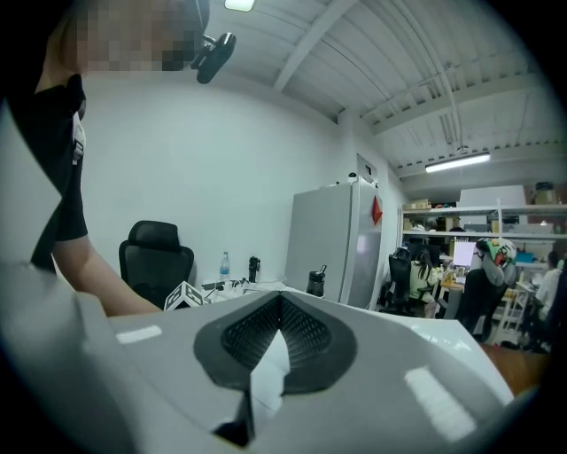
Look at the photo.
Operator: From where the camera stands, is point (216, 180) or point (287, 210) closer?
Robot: point (216, 180)
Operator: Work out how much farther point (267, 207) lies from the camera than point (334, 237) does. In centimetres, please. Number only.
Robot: 34.7
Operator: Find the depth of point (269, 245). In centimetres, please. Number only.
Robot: 109.8
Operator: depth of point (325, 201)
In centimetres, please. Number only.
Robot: 82.3
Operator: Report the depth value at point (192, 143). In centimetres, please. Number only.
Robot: 81.2
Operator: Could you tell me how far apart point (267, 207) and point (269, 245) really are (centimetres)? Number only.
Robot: 30.9
